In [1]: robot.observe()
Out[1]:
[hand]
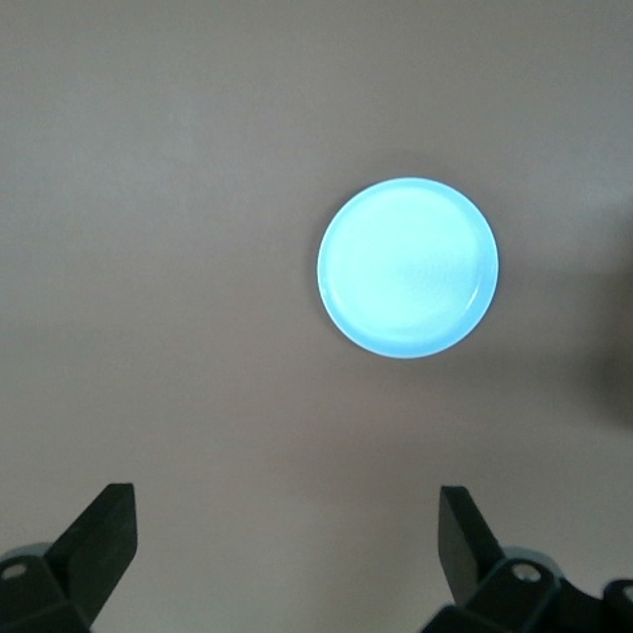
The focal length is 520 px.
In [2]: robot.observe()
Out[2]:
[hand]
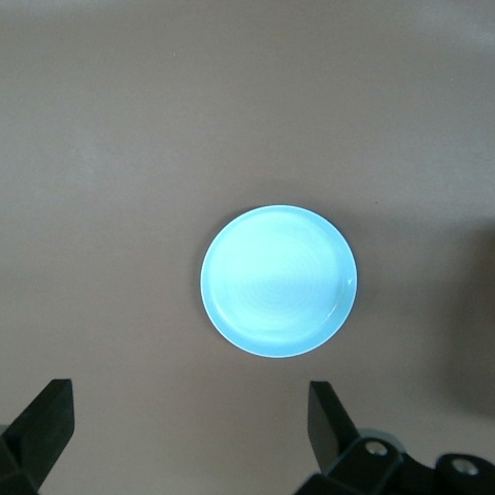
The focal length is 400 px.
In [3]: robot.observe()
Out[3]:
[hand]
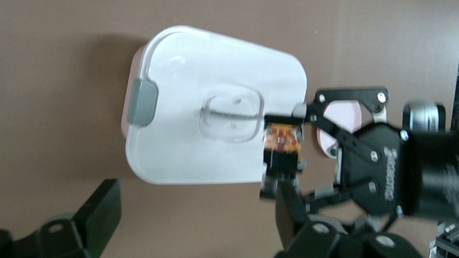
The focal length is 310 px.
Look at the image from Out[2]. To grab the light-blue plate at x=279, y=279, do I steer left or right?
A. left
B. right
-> B.
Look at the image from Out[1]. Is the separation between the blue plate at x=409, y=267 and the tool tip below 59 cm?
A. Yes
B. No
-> A.
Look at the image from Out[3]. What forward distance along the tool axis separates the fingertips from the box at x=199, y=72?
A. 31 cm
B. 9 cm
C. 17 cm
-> A.
